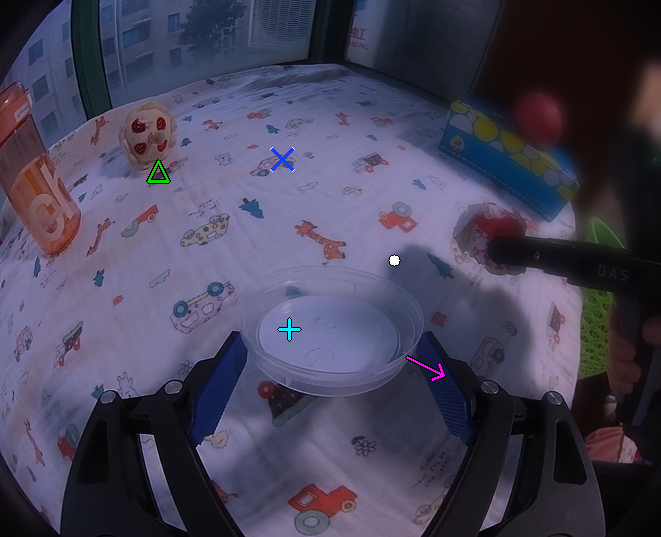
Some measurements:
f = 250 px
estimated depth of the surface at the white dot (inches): 8.3
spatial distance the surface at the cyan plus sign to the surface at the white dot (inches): 4.6
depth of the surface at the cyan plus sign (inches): 5.0
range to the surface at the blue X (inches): 10.7
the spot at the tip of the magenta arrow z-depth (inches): 3.3
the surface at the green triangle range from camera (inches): 9.6
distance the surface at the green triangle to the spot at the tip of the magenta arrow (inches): 13.4
